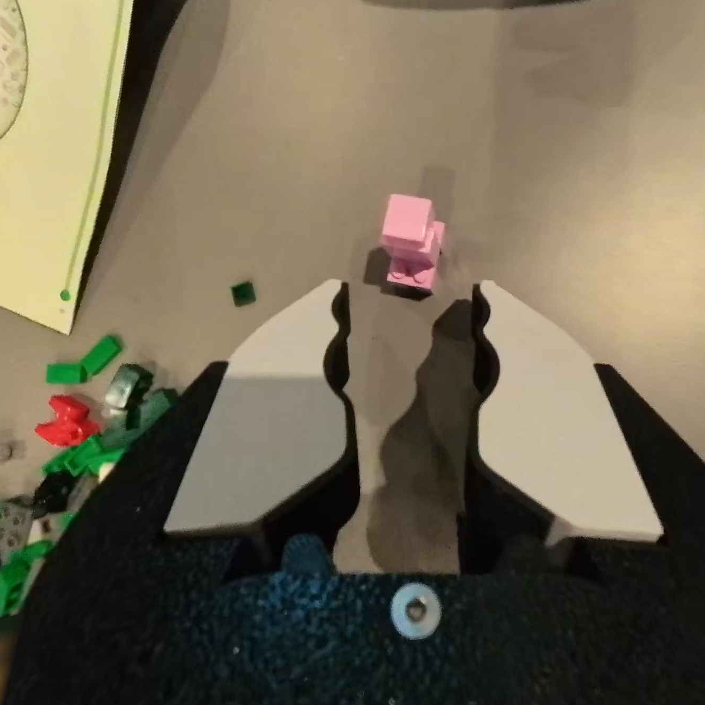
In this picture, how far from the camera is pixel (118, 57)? 17.0 centimetres.
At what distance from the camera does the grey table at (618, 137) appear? 13.8 centimetres.
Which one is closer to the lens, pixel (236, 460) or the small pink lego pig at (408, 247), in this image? Pixel (236, 460).
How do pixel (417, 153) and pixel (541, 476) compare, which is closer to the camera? Pixel (541, 476).
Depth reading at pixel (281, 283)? 17.5 centimetres.
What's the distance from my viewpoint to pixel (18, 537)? 19.1 centimetres.
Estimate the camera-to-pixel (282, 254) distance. 17.5 centimetres.
